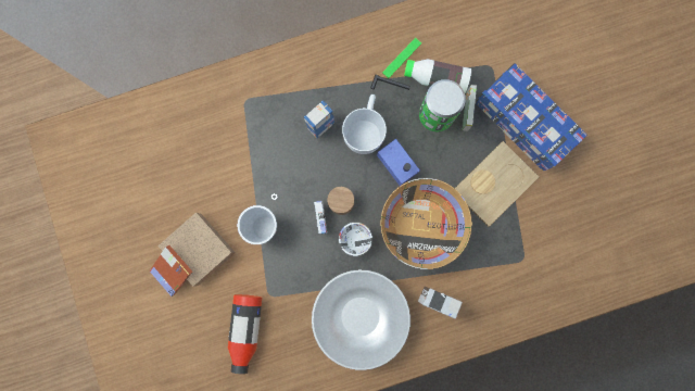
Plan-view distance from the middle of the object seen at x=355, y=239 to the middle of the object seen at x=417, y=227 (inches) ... 4.8 in
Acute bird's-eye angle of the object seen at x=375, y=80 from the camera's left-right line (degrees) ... 18°
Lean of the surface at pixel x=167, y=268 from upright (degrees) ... 46°
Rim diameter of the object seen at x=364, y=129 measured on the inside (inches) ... 2.9 in
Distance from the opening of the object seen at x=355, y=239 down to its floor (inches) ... 1.4 in
